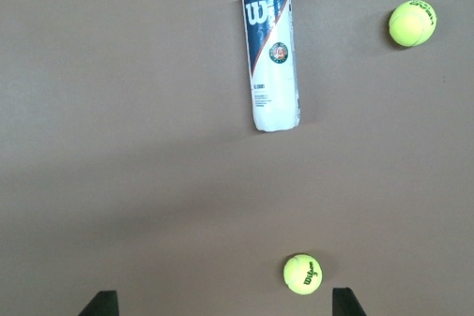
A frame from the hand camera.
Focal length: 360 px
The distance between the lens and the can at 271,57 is 0.529 metres.
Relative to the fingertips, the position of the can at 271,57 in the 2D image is higher.
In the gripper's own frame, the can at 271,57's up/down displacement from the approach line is 0.169 metres up.
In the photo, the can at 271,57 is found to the right of the gripper.
